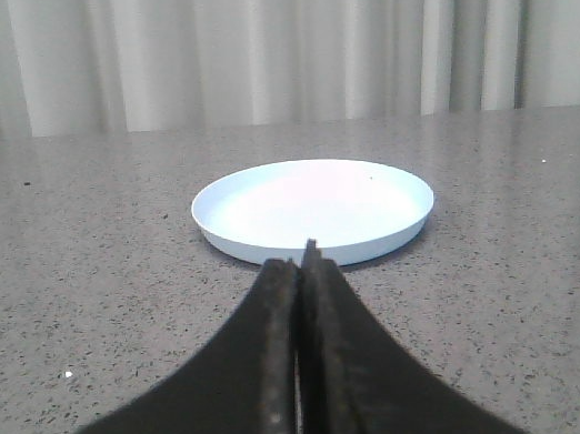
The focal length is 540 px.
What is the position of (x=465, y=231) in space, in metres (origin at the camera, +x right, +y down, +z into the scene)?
(0.127, 0.010, 0.396)

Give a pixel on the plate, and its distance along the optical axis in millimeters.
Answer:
(315, 210), 447 millimeters

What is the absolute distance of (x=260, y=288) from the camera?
0.105 metres

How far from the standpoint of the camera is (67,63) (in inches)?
27.80

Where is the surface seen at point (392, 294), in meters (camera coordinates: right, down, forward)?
(0.060, 0.045, 0.324)

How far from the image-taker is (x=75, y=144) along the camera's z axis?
2.303ft

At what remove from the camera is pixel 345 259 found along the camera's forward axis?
35.1 cm

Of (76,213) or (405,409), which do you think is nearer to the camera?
(405,409)

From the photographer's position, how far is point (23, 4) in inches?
26.25

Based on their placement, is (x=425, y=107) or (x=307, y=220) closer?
(x=307, y=220)

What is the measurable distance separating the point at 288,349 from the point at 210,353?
12mm

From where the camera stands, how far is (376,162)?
0.564m

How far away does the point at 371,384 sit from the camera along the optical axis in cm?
7.3

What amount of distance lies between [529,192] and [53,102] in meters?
0.592

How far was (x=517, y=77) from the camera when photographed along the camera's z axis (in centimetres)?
75.5

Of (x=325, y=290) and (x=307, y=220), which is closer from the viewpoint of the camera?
(x=325, y=290)

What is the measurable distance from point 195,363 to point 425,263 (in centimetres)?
29.4

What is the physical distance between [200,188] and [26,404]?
0.283 m
